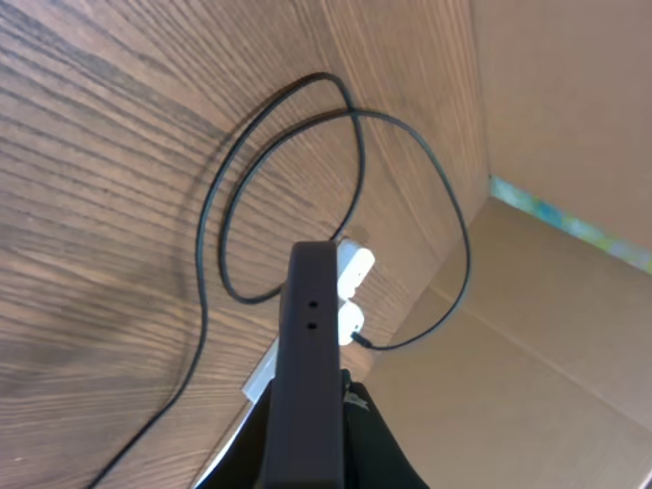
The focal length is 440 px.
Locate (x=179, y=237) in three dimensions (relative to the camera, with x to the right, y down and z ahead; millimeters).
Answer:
(-99, -5, 299)

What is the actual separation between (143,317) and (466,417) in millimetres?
620

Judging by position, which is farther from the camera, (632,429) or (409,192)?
(632,429)

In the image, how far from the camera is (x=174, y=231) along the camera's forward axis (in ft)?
0.960

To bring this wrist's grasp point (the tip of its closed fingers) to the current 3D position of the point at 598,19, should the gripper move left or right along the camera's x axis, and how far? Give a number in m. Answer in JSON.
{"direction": "right", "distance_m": 0.231}

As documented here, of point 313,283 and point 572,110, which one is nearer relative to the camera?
point 313,283

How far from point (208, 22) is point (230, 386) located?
0.347 meters

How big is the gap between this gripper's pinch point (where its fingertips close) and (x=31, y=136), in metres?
0.188

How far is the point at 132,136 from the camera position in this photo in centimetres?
23.6

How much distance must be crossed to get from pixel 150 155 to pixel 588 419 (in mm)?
740

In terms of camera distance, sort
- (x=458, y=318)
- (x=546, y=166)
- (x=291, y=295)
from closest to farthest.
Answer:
(x=291, y=295)
(x=546, y=166)
(x=458, y=318)

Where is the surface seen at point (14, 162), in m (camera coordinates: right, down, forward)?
(-0.142, -0.037, 0.198)

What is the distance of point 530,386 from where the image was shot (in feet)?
2.377

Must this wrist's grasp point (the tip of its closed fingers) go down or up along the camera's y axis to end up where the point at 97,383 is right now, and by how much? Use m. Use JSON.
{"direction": "down", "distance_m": 0.065}

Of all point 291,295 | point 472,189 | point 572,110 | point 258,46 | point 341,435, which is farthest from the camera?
point 472,189

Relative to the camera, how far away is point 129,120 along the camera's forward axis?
230 mm

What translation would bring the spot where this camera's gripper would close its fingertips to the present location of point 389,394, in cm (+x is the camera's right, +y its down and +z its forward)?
(11.7, 24.1, 71.3)

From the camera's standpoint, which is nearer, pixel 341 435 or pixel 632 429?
pixel 341 435

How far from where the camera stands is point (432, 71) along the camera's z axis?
445 millimetres

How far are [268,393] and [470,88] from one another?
53.4 cm

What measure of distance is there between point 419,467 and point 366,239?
1.502 feet

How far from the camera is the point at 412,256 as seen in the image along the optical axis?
2.257 feet

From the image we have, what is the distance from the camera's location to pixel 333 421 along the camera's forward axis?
72mm

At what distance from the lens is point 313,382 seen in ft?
0.256

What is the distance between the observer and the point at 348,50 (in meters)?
0.333

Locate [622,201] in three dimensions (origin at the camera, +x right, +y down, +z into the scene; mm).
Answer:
(405, -58, 599)

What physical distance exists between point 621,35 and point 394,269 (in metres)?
0.389
